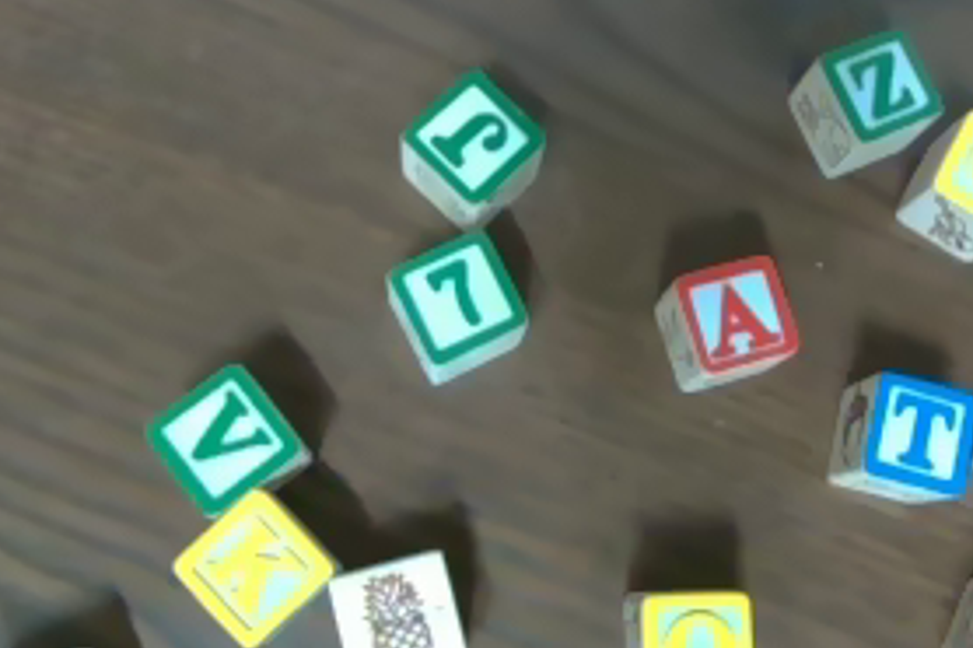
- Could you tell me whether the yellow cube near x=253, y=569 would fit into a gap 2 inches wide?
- yes
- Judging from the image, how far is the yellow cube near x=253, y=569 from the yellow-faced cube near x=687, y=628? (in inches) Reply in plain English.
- 4.5 inches
